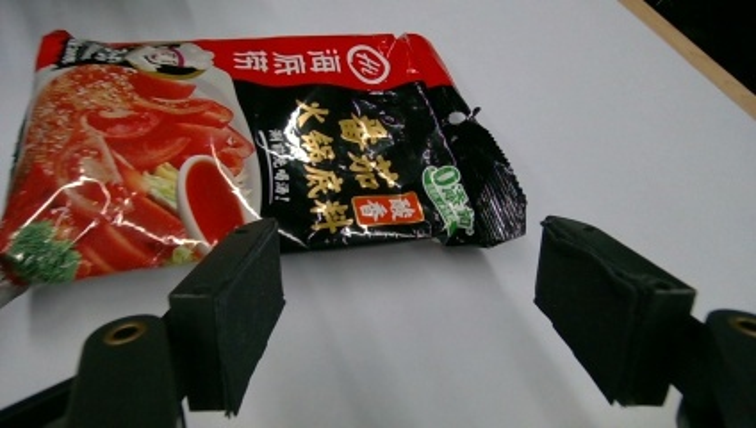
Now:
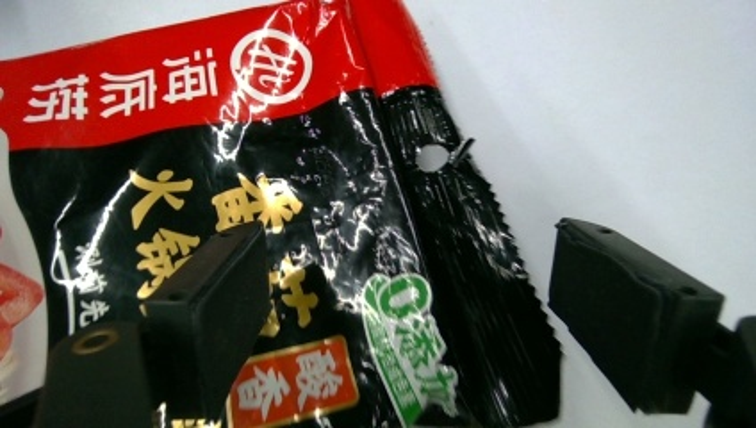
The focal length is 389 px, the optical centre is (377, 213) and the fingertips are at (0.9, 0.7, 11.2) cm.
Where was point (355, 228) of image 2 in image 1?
[416, 145]
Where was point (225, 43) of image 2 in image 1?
[343, 48]
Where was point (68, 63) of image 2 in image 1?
[252, 45]
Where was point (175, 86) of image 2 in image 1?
[317, 64]
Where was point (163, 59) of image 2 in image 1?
[307, 51]
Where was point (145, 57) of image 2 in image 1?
[296, 48]
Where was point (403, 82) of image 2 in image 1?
[438, 82]
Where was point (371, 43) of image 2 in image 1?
[419, 62]
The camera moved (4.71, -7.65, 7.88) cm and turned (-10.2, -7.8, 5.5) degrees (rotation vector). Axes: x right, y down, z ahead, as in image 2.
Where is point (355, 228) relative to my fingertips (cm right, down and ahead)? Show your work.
Same point in image 1: (416, 145)
Lens distortion: small
Corrected for the turn = (416, 145) rotated by (10.2, 7.8, -5.5) degrees = (463, 62)
Disparity in y = 62 - 228 = -166 px
Pixels from centre = 62 - 213 = -151 px
Depth = (focal length · move down - pixels from centre · move ahead) / disparity = (389 · (-7.65) - (-151) · 7.88) / (-166) = (-2975.85 - (-1189.88)) / (-166) = -1785.97 / (-166) = 10.8 cm
Right of the camera = (x - centre x) · depth / focal length = (355 - 377) · 10.8 / 389 = -0.6 cm
Down from the camera = (y - centre y) · depth / focal length = (228 - 213) · 10.8 / 389 = 0.4 cm
From the fingertips = (right, down, depth) - fingertips = (-0.6, 0.4, 10.8) - (0.9, 0.7, 11.2) = (-1.5, -0.3, -0.4) cm
Between the fingers? yes
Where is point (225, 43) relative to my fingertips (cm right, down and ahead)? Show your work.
Same point in image 1: (343, 48)
Lens distortion: small
Corrected for the turn = (343, 48) rotated by (10.2, 7.8, -5.5) degrees = (375, -38)
Disparity in x = 375 - 225 = 150 px
Pixels from centre = 375 - 377 = -2 px
Depth = (focal length · move right - pixels from centre · move ahead) / disparity = (389 · 4.71 - (-2) · 7.88) / 150 = (1832.19 - (-15.76)) / 150 = 1847.95 / 150 = 12.3 cm
Right of the camera = (x - centre x) · depth / focal length = (225 - 377) · 12.3 / 389 = -4.8 cm
Down from the camera = (y - centre y) · depth / focal length = (43 - 213) · 12.3 / 389 = -5.4 cm
From the fingertips = (right, down, depth) - fingertips = (-4.8, -5.4, 12.3) - (0.9, 0.7, 11.2) = (-5.7, -6.1, 1.1) cm
Between the fingers? no
